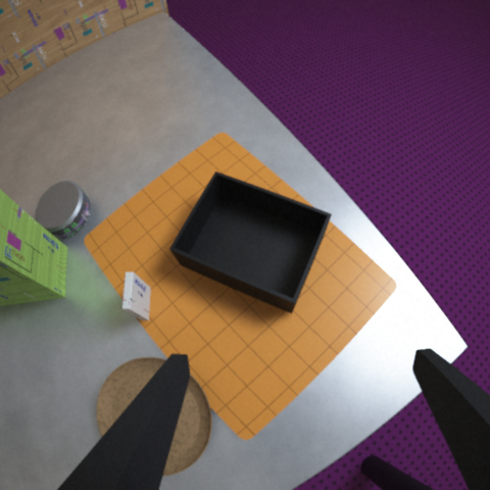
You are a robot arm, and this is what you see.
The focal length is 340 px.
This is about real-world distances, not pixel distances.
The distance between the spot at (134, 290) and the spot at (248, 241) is 0.154 meters.
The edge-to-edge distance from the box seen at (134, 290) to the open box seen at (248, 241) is 0.048 meters.
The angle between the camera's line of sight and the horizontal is 66°.
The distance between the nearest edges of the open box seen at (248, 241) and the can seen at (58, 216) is 0.165 meters.
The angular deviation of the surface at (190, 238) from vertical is 1°.
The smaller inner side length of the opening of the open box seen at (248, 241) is 0.106 meters.
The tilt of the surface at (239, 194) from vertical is 0°.
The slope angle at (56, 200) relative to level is 0°.
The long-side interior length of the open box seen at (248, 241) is 0.144 meters.
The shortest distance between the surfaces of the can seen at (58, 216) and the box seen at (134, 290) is 0.140 meters.
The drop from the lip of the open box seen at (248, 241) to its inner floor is 0.050 meters.
